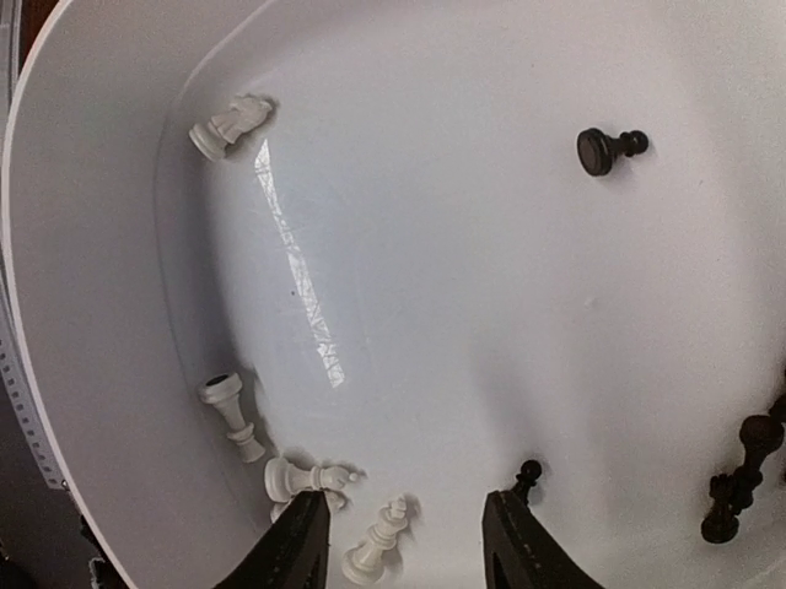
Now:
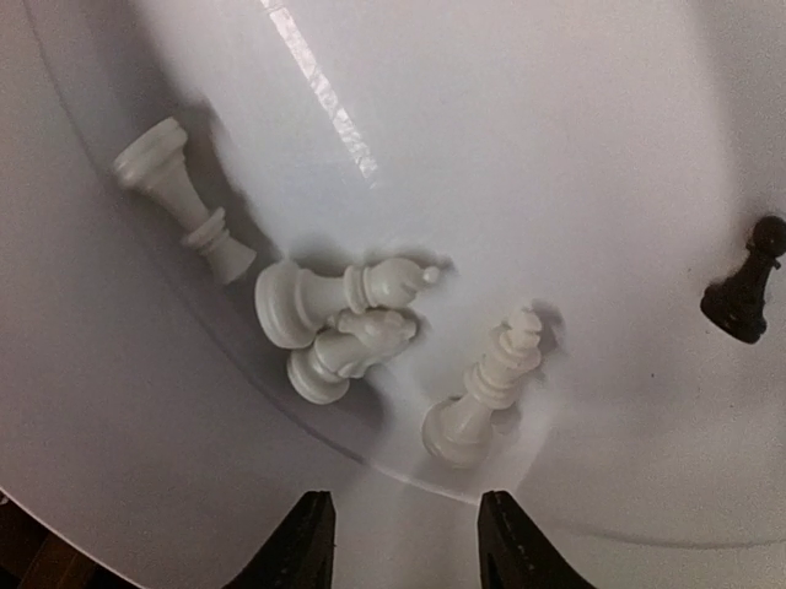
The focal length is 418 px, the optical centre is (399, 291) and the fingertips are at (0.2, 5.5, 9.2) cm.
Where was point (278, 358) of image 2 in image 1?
[266, 506]
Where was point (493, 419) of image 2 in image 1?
[383, 558]
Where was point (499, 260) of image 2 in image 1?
[387, 474]
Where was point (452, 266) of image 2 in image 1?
[364, 474]
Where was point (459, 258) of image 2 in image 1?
[368, 471]
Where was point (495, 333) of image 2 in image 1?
[383, 509]
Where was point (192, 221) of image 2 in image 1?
[236, 427]
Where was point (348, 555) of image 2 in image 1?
out of view
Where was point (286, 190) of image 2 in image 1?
[288, 425]
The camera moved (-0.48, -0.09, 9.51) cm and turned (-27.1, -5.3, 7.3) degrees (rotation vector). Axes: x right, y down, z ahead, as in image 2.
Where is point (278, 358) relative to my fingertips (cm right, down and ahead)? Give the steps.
In image 1: (266, 506)
Lens distortion: too large to triangulate
Depth ≈ 10.4 cm
Right of the camera = (x - centre x) × depth / focal length = (278 - 399) × 10.4 / 418 = -3.0 cm
Down from the camera = (y - centre y) × depth / focal length = (358 - 291) × 10.4 / 418 = 1.7 cm
Offset = (right, down, depth) - fingertips = (-3.0, 1.7, 10.4) - (0.2, 5.5, 9.2) = (-3.2, -3.8, 1.2) cm
Between the fingers? no
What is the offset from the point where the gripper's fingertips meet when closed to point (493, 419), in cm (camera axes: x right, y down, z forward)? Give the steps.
In image 1: (383, 558)
Lens distortion: too large to triangulate
Depth ≈ 10.7 cm
Right of the camera ≈ 2.6 cm
Down from the camera ≈ 3.4 cm
Offset = (right, down, depth) - fingertips = (2.6, 3.4, 10.7) - (0.2, 5.5, 9.2) = (2.4, -2.1, 1.5) cm
Between the fingers? no
